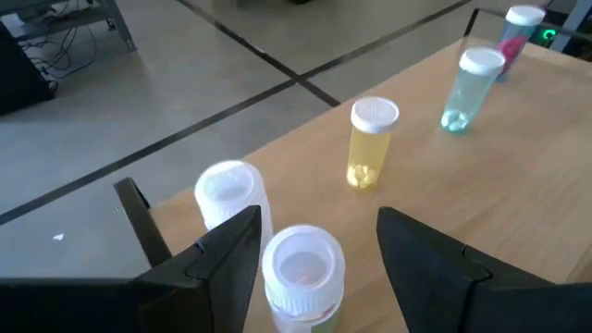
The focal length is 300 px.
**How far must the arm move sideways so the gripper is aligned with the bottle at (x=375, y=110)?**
Right by 3.4 cm.

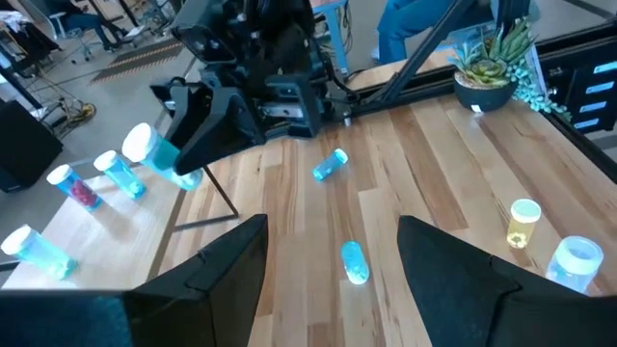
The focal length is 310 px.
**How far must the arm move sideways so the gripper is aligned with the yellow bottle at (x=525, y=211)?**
Right by 21.5 cm.

